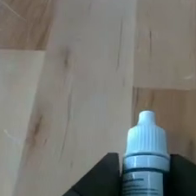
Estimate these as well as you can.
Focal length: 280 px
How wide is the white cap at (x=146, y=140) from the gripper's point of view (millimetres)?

Just about 14 millimetres.

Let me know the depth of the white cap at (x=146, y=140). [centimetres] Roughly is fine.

10 centimetres, roughly.

